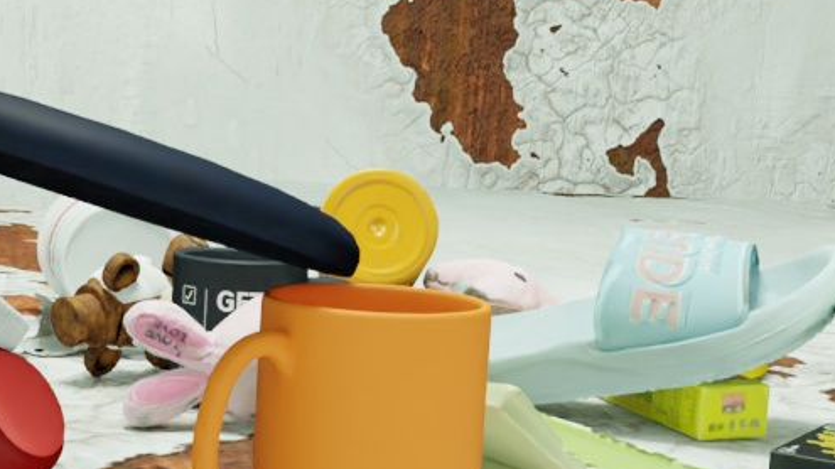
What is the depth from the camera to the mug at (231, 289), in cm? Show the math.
Edge pixels: (301, 269), (235, 418)
Real size across the line of sight ≈ 8.6 cm
Apparent size = √((301 - 235)² + (418 - 269)²) = 163 px
Focal length ≈ 1550 px
Distance from the camera = focal length · real size / apparent size = 1550 · 8.6 / 163 = 81.8 cm
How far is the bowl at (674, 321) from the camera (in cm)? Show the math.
Edge pixels: (594, 310), (774, 364)
Real size across the line of sight ≈ 12.0 cm
Apparent size = √((774 - 594)² + (364 - 310)²) = 188 px
Distance from the camera = focal length · real size / apparent size = 1550 · 12.0 / 188 = 98.9 cm
